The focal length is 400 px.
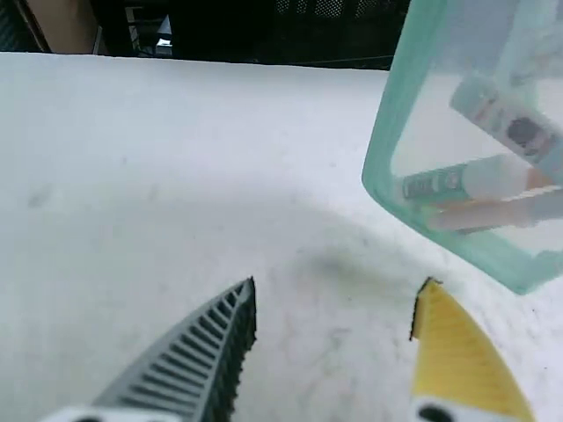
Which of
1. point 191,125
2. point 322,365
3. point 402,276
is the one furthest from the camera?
point 191,125

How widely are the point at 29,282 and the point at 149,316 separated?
0.264ft

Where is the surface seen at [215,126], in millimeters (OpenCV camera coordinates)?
(-63, -81, 374)

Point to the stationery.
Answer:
[480, 183]

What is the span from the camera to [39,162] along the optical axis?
0.320 meters

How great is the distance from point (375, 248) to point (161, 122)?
0.223 m

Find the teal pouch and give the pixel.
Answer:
(440, 105)

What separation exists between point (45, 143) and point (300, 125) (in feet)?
0.738

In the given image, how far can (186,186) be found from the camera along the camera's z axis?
1.048 feet

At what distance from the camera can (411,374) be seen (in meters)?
0.240

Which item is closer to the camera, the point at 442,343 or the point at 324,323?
the point at 442,343

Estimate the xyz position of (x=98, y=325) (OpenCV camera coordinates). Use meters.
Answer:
(-0.110, 0.068, 0.239)

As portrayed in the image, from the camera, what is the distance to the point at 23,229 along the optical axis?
276mm

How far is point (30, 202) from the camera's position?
0.292 m

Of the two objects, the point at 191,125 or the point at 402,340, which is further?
the point at 191,125

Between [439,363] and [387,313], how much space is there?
0.588 ft

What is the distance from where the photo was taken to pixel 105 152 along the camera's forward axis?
33.4 centimetres

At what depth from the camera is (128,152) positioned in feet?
1.108

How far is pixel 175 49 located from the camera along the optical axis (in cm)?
63.5
